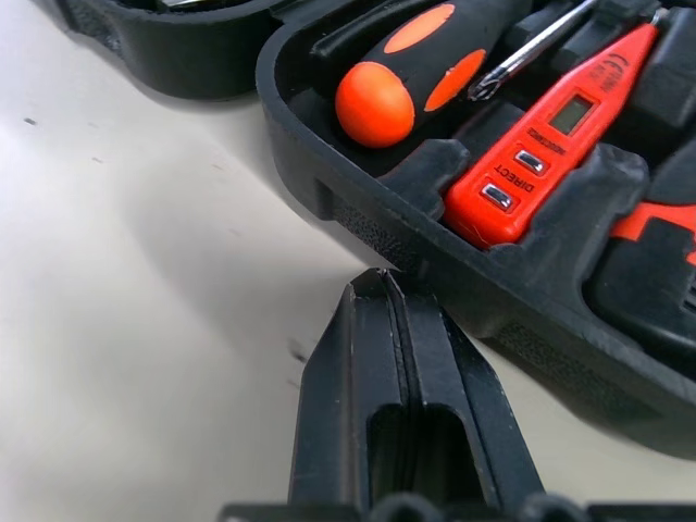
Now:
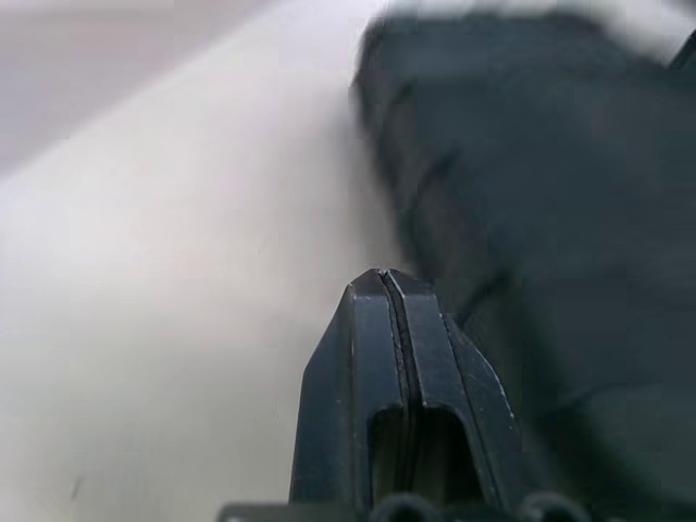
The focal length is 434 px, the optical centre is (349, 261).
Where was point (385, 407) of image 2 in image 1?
on the gripper
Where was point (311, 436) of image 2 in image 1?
on the gripper
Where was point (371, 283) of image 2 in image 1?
on the gripper
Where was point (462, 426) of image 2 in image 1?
on the gripper
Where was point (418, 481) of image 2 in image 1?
on the gripper
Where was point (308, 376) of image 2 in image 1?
on the gripper
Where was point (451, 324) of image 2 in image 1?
on the gripper
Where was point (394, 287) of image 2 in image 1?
on the gripper
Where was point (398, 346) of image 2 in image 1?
on the gripper
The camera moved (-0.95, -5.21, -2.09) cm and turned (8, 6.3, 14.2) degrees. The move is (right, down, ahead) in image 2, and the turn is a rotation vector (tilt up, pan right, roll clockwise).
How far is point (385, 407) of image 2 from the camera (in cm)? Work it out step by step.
In image 1: it moves with the camera, so can't triangulate
Depth by eye ≈ 5.7 cm
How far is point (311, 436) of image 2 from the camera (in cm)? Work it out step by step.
In image 1: it moves with the camera, so can't triangulate
Depth by eye ≈ 5.5 cm
